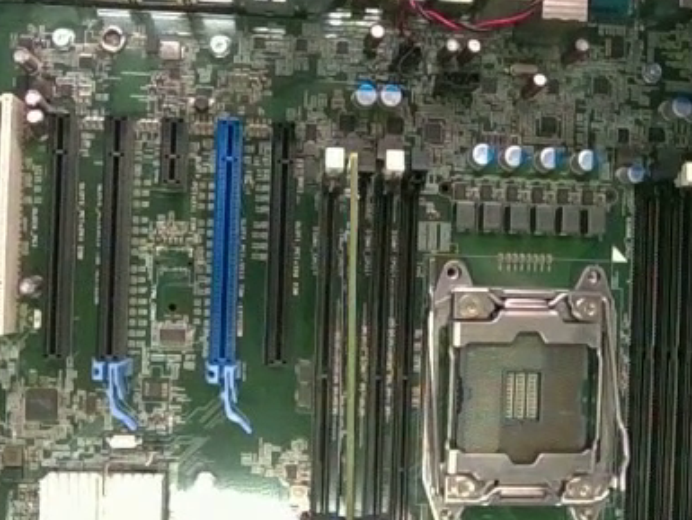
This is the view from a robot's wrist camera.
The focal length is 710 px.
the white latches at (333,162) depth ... 255 mm
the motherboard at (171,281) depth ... 267 mm
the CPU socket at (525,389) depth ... 279 mm
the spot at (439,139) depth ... 279 mm
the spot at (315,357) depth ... 271 mm
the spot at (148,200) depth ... 266 mm
